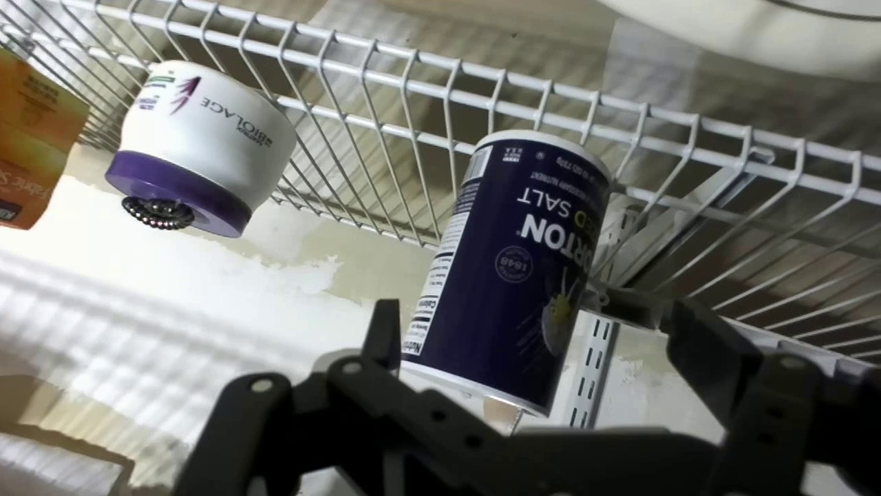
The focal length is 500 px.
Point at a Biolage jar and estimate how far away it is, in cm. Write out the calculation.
Pixel: (206, 133)
Edges: (177, 202), (234, 79)
Span in pixels = √((234 - 177)² + (202 - 79)²) = 136 px
Physical span ≈ 8.3 cm
Distance from the camera = focal length × physical span / span in pixels = 500 × 8.3 / 136 = 30.5 cm
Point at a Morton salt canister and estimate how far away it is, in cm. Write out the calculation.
Pixel: (509, 276)
Edges: (471, 393), (553, 135)
Span in pixels = √((553 - 471)² + (393 - 135)²) = 271 px
Physical span ≈ 13.8 cm
Distance from the camera = focal length × physical span / span in pixels = 500 × 13.8 / 271 = 25.5 cm
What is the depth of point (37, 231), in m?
0.638
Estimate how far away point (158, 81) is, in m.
0.309
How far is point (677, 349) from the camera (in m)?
0.155
